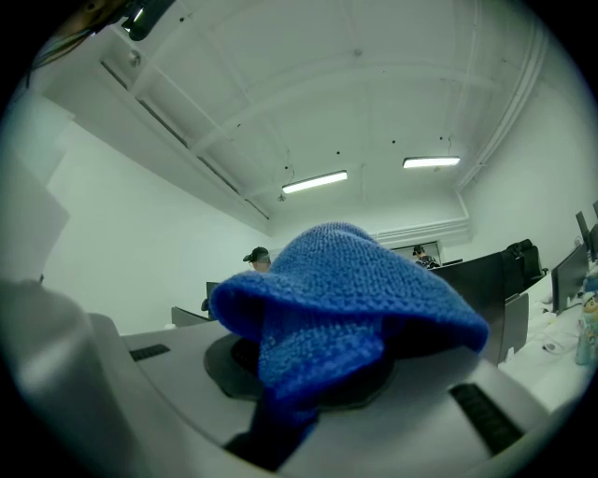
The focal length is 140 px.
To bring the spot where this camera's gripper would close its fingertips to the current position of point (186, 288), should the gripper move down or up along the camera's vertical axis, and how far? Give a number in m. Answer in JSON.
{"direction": "down", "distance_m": 0.612}

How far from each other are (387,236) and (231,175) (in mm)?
3686

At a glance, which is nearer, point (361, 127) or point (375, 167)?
point (361, 127)

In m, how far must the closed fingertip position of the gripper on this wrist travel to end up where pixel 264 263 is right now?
1.312

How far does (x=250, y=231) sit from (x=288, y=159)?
1757 mm

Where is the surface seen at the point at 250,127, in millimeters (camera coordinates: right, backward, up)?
(-841, -1826, 1761)

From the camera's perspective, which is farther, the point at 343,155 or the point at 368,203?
the point at 368,203

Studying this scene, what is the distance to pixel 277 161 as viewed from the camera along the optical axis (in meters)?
2.552

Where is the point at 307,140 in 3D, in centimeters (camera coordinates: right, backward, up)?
(7.0, -213.3, 167.2)

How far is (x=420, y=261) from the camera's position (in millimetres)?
1900

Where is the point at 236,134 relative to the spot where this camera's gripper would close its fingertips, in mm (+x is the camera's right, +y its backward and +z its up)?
(-1109, -1807, 1776)

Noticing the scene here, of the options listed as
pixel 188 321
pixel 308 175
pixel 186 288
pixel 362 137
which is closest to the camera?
pixel 188 321

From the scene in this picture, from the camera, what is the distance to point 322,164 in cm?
264.1

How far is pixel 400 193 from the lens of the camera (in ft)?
9.796

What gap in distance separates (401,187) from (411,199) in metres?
0.391

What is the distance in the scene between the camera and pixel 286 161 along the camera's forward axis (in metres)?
2.523

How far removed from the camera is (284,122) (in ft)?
5.943

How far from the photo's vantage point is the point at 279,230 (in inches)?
156.44

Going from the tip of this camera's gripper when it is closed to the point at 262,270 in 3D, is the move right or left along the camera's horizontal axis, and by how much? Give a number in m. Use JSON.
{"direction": "left", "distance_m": 0.402}

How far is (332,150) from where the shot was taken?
7.631 ft

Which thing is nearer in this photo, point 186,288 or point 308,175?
point 186,288

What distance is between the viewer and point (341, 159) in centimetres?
249.2

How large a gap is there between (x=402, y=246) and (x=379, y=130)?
8.258 feet

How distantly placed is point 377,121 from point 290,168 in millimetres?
1809

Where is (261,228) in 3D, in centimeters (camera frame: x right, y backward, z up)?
(-119.5, -385.2, 27.4)

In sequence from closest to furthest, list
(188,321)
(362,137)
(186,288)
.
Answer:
(188,321), (186,288), (362,137)

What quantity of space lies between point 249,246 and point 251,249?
0.326 ft
